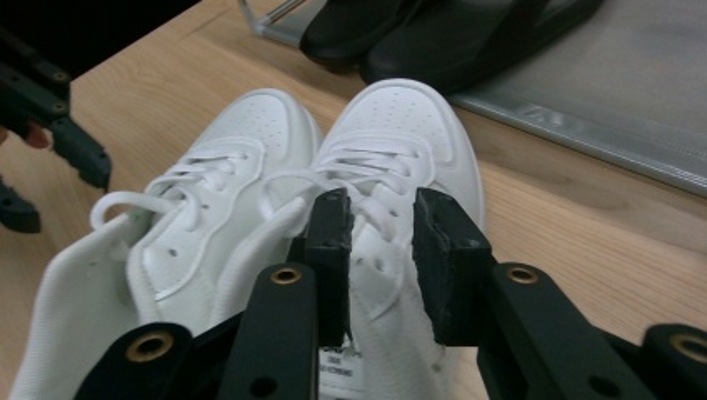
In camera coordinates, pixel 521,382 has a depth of 6.4 cm.
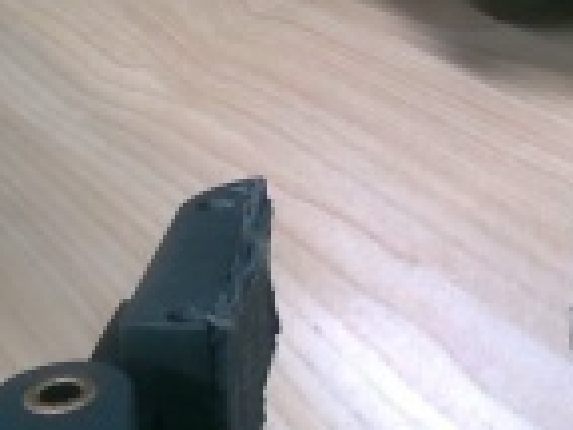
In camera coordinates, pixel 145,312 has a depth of 7.5 cm.
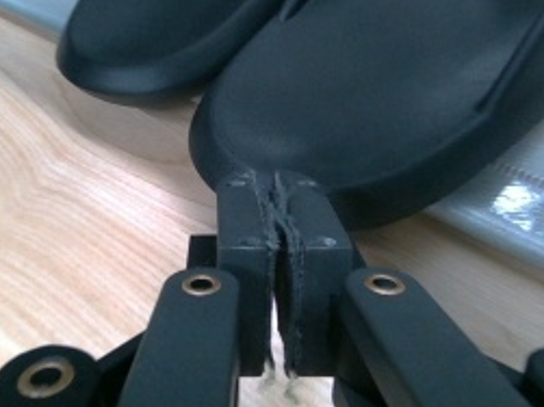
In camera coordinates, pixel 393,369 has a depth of 5.6 cm.
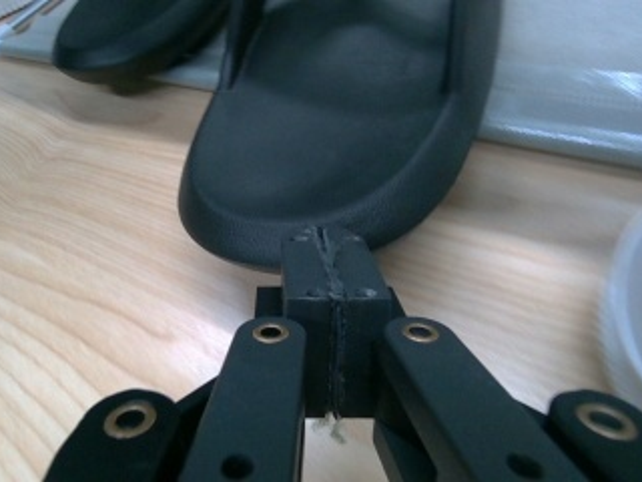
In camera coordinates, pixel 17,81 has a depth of 28.2 cm.
